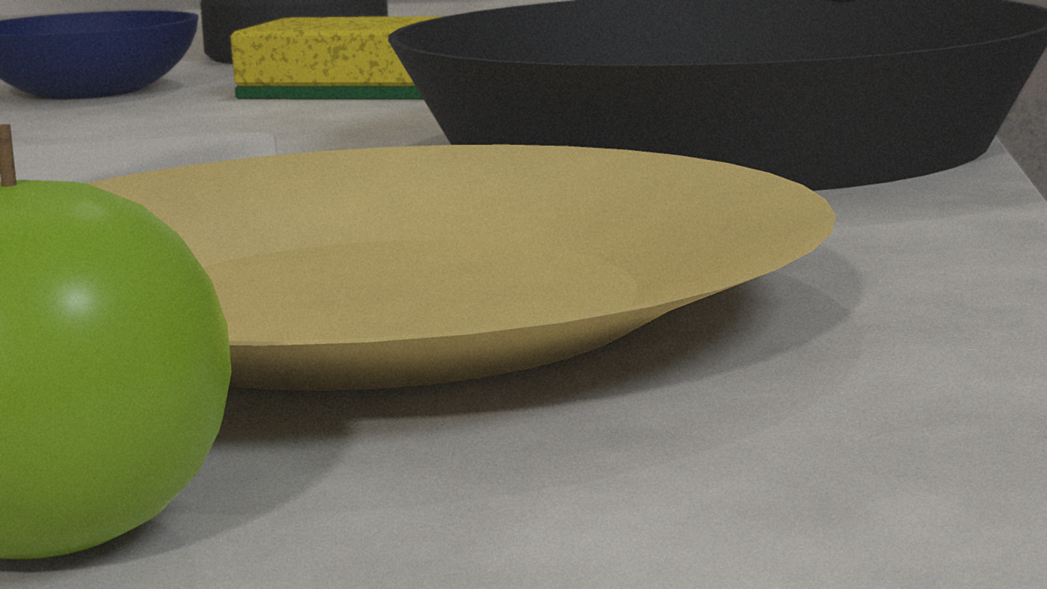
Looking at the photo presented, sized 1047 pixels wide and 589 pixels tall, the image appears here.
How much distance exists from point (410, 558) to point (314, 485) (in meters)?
0.043

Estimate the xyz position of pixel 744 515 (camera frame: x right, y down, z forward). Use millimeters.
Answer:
(38, 38, 332)

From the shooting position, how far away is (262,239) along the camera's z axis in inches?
21.01

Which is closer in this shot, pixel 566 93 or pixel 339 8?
pixel 566 93

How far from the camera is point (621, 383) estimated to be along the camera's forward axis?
41.1 centimetres

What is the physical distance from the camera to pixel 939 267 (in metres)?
0.502

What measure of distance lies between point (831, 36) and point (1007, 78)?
163mm

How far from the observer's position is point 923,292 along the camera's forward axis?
478mm

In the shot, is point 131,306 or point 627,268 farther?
point 627,268

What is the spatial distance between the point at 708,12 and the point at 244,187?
1.002 ft

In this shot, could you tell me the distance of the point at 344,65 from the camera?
2.796 ft

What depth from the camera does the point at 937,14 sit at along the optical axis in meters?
0.752

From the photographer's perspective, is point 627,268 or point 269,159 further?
point 269,159

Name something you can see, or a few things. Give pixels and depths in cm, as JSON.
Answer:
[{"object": "plate", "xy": [464, 253], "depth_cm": 51.8}, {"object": "pan", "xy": [735, 102], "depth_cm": 58.4}]

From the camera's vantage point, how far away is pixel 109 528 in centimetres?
31.3

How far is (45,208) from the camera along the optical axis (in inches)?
12.12

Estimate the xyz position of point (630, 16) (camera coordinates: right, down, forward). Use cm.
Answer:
(4.5, -11.7, 79.8)

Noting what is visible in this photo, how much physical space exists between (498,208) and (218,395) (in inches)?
9.18
